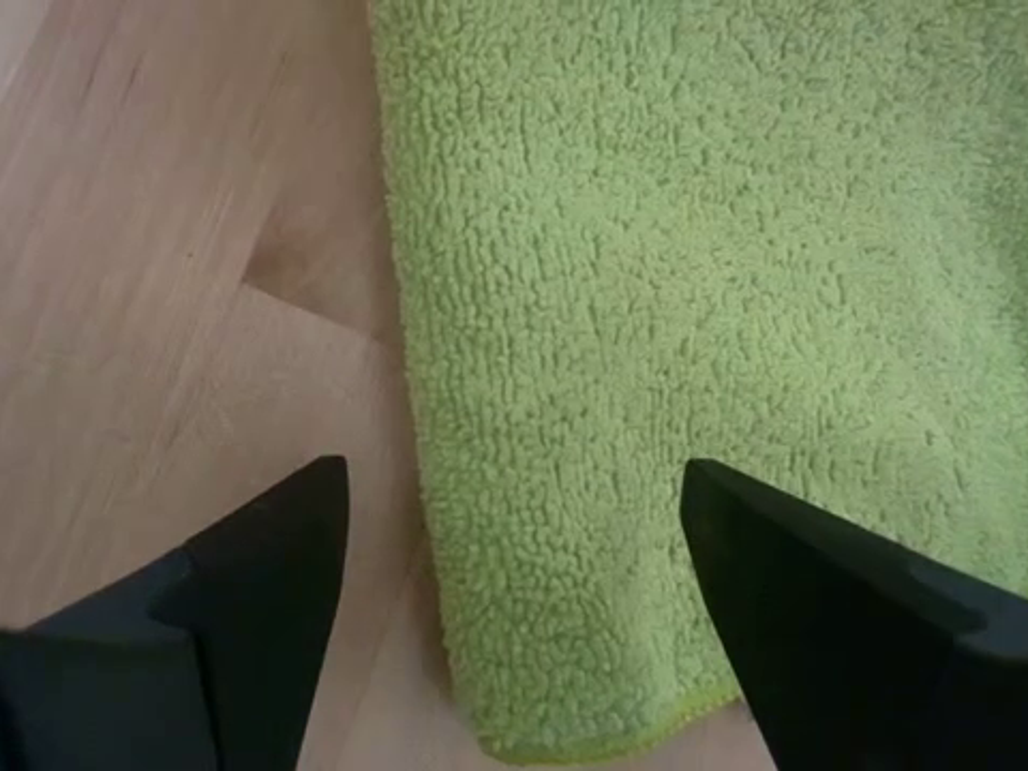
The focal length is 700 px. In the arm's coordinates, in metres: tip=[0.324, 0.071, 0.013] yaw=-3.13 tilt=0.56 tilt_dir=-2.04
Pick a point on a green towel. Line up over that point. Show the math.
Green towel: pixel (731, 213)
Going straight down, the gripper lands at: (483, 501)
Offset right in the picture ≈ 0.057 m
Offset up in the picture ≈ 0.059 m
Picture right, in the arm's axes = (cos(yaw), sin(yaw)) = (cos(-3.13), sin(-3.13)) = (-1.000, -0.012)
Picture up, in the arm's axes = (-sin(yaw), cos(yaw)) = (0.012, -1.000)
Move = offset right * picture right + offset up * picture up = 0.057 * (-1.000, -0.012) + 0.059 * (0.012, -1.000) = (-0.056, -0.060) m
New position = tip + move = (0.324, 0.071) + (-0.056, -0.060) = (0.268, 0.011) m
Length of the move = sqrt((-0.056)^2 + (-0.060)^2) = 0.082 m
Already lined up (within 0.02 m)? 0.082 >= 0.02, so no
